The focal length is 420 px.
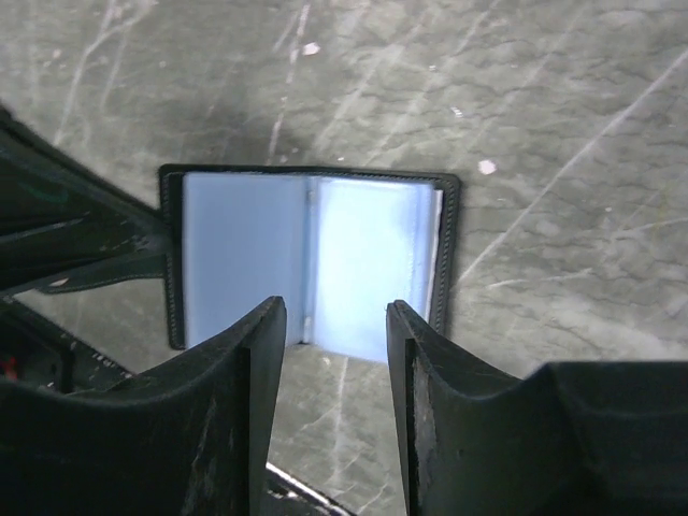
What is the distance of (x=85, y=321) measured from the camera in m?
0.34

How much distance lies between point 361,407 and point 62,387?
267 millimetres

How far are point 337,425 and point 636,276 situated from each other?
0.18 meters

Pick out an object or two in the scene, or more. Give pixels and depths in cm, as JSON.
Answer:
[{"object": "holder", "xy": [312, 258], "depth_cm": 23.4}]

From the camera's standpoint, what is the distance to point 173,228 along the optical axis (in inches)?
8.08

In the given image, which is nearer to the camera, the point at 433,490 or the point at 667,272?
the point at 433,490

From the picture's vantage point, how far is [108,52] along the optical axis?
28.0 centimetres

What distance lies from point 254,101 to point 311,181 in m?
0.06

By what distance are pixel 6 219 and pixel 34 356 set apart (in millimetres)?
247

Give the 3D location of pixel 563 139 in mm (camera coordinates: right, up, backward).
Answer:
(94, 51, -186)

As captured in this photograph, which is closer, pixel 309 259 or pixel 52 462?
pixel 52 462

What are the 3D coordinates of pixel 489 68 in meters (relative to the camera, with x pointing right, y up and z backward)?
(0.063, 0.086, -0.193)

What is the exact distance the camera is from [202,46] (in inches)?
9.85

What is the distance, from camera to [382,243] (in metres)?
0.22

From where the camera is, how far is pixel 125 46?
0.27 meters

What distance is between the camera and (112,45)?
27.7cm

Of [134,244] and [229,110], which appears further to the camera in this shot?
[229,110]

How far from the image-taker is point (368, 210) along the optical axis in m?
0.22
